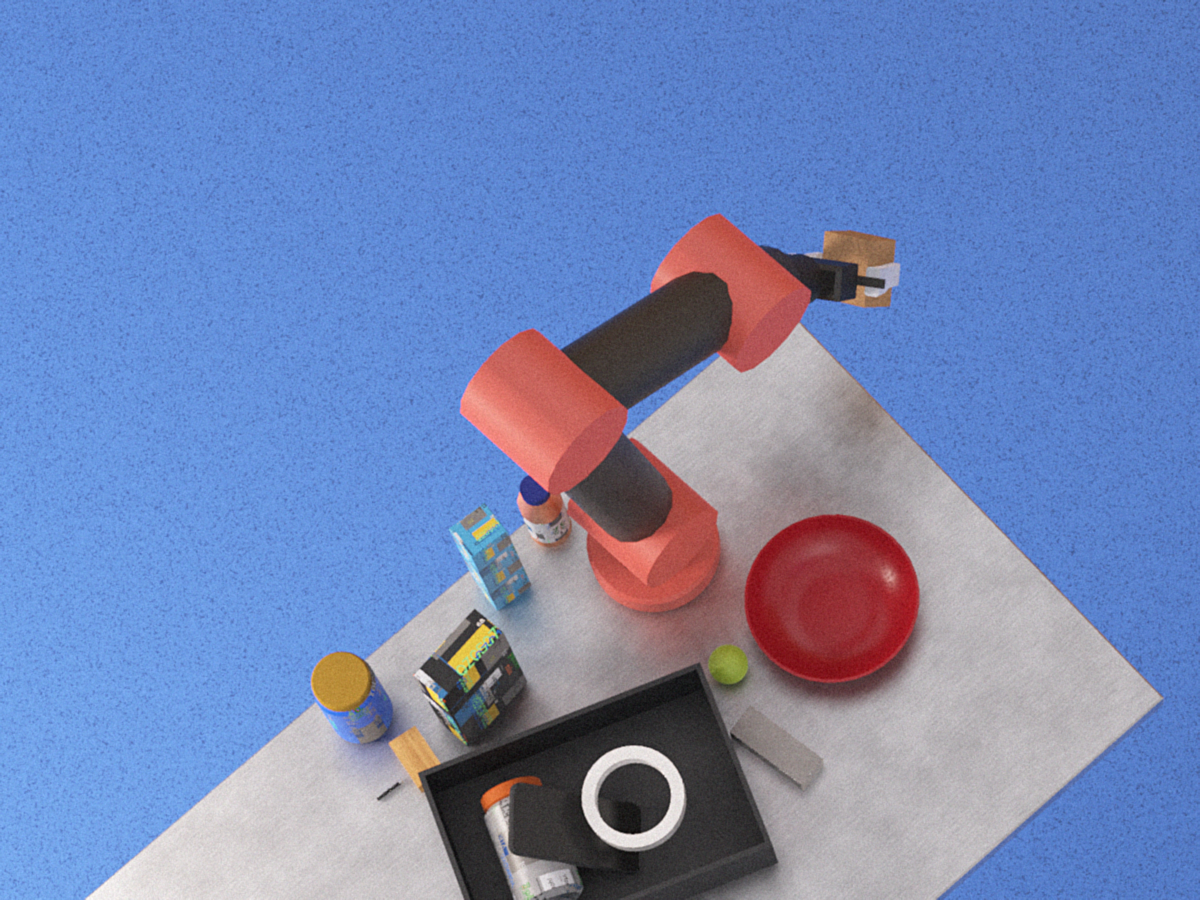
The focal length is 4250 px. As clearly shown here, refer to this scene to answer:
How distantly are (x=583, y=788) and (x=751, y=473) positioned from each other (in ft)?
1.277

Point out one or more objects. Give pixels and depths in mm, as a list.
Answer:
- jar (351, 697): 4176 mm
- block (776, 748): 4218 mm

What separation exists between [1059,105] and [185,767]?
134.4 cm

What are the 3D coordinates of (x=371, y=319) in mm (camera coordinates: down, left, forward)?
(-162, 283, 5266)

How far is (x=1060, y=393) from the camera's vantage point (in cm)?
513.1

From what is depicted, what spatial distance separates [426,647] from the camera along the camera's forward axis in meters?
4.320

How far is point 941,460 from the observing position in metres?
5.121

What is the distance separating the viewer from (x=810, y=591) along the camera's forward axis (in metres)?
4.287

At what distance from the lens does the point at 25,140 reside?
5.400 metres

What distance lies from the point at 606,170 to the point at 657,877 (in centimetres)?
133.0

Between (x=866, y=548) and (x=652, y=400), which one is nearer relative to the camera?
(x=866, y=548)

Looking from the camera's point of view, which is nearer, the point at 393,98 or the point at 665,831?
the point at 665,831

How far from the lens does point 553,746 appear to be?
4264 millimetres

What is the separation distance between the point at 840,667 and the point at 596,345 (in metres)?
0.587

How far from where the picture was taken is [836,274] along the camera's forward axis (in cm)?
407.4

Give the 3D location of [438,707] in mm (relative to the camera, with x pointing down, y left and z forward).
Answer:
(254, 159, 4188)

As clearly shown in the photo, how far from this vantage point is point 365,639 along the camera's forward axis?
5.133 metres
